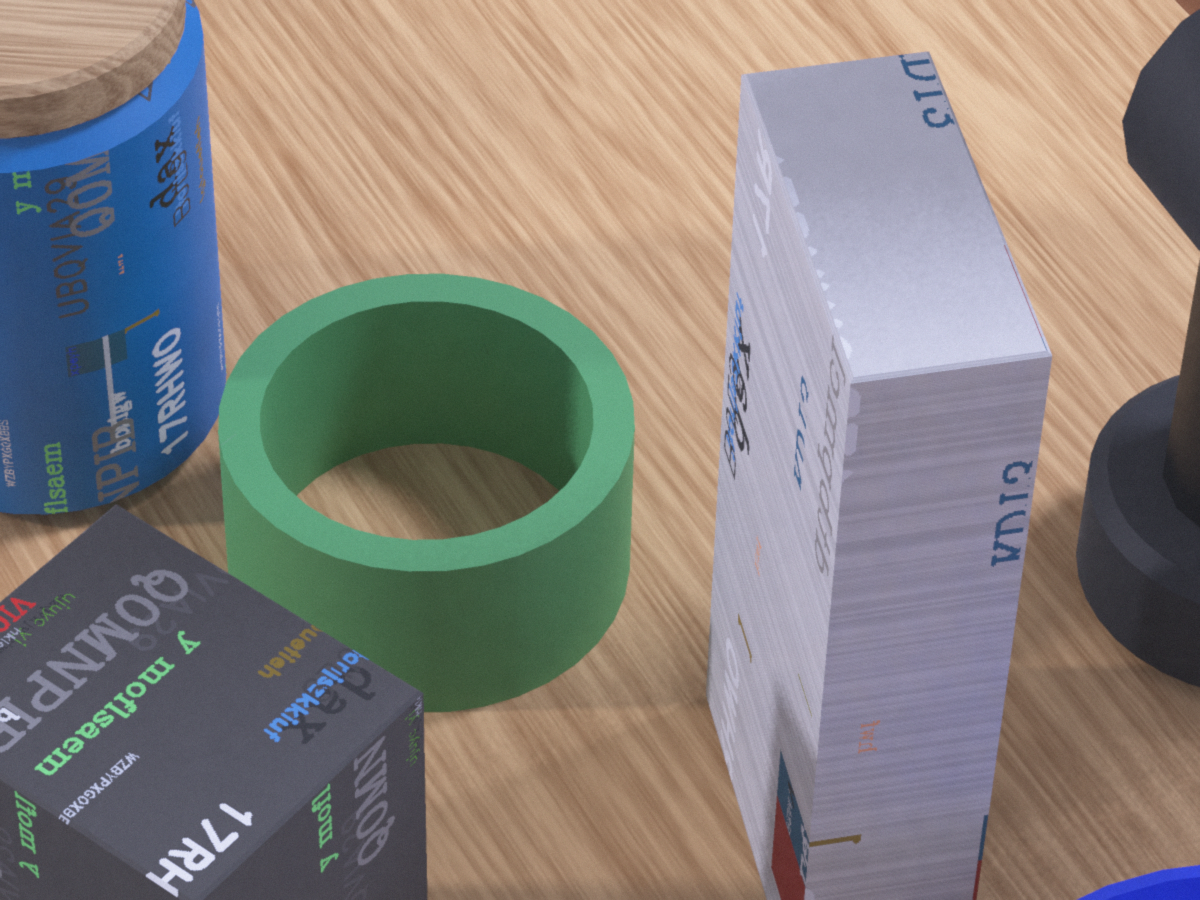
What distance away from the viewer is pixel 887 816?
0.83m

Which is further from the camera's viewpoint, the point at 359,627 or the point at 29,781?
the point at 359,627

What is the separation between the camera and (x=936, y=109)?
786mm

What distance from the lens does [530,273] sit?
3.362ft

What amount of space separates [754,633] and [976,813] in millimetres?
62

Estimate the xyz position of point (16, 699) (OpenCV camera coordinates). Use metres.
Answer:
(-0.110, 0.047, 0.763)

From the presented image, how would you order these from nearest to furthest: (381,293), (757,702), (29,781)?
(29,781)
(757,702)
(381,293)

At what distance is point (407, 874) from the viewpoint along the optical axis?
79.9cm

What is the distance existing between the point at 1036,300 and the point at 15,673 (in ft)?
1.14

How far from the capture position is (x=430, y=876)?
89.1 centimetres

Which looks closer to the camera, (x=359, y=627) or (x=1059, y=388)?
(x=359, y=627)

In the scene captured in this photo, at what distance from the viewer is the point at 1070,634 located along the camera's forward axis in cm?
94.4

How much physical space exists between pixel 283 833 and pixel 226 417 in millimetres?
193

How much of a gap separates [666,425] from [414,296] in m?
0.08

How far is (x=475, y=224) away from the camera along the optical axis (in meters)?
1.04

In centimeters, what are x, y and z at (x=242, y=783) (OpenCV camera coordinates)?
(-6.6, 6.2, 74.9)

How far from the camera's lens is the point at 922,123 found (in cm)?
78.3
